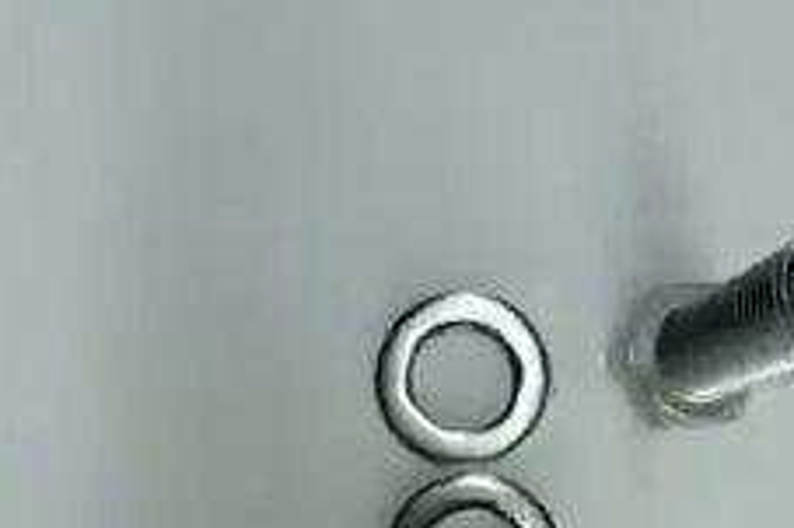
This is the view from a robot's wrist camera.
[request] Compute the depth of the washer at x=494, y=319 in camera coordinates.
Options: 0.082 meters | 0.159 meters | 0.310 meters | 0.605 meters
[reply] 0.159 meters
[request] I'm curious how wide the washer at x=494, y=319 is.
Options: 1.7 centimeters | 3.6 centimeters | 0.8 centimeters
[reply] 3.6 centimeters
